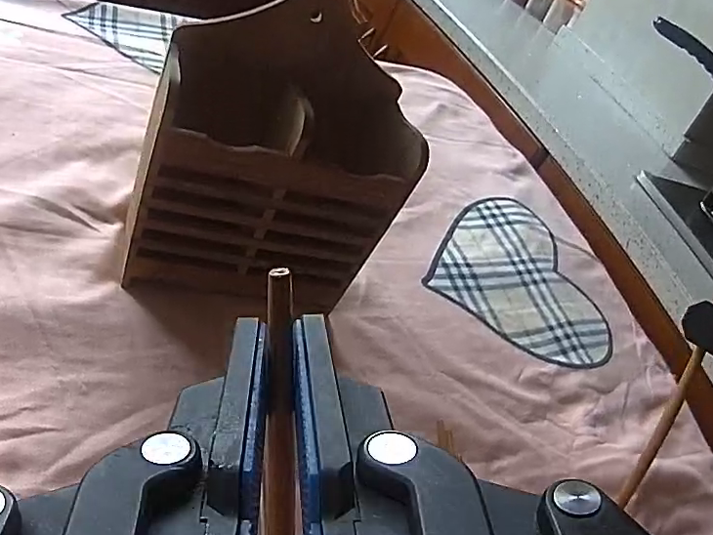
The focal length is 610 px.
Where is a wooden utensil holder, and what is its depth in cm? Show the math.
Position in the image: (282, 154)
Endpoints: (148, 126), (425, 165)
Span in pixels = √((425 - 148)² + (165 - 126)²) = 280 px
Physical span ≈ 15.3 cm
Depth = focal length × physical span / span in pixels = 610 × 15.3 / 280 = 33.3 cm
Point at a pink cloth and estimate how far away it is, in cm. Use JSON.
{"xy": [55, 361], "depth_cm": 29.5}
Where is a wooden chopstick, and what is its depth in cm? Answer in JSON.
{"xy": [694, 361], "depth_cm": 20.6}
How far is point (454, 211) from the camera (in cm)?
55.5
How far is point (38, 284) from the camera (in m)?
0.327
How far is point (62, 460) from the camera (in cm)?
25.2
